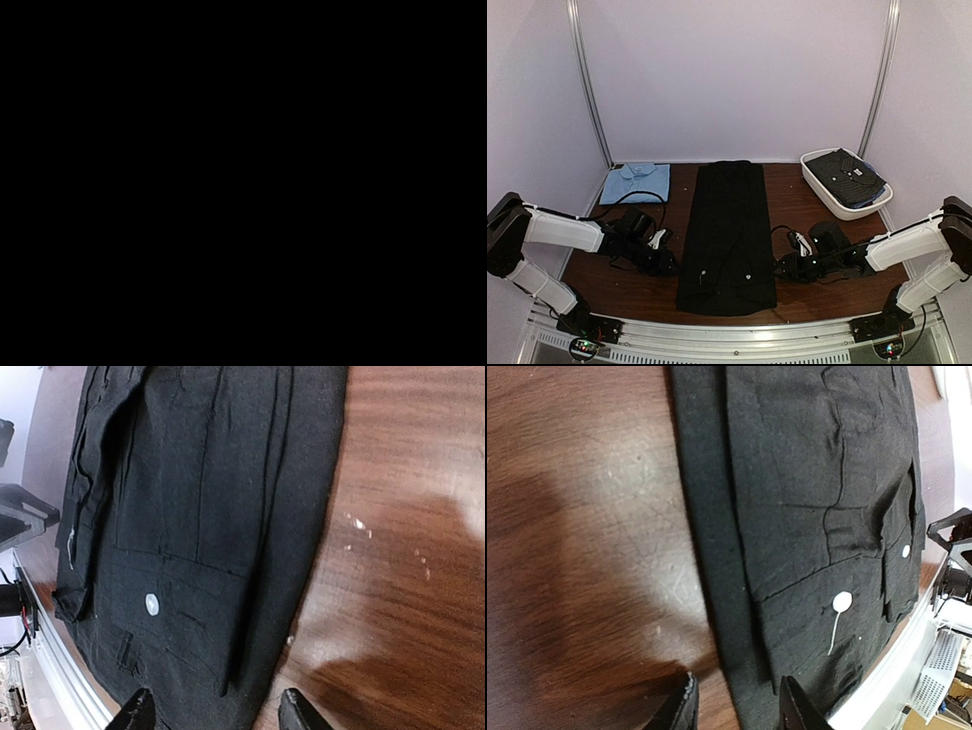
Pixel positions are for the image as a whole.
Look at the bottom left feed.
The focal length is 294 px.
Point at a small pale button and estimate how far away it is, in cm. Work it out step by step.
Location: (150, 602)
Edges: (150, 594), (154, 616)
Span in the image = √((154 − 150)² + (616 − 594)²) = 22 px
Physical span ≈ 1.2 cm
Depth = focal length × physical span ÷ span in the image = 294 × 1.2 ÷ 22 = 16.0 cm
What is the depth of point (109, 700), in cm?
22.4
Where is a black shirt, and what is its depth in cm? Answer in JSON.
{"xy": [208, 455], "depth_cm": 12.0}
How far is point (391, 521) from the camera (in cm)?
7.8
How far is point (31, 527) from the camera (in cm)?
26.4
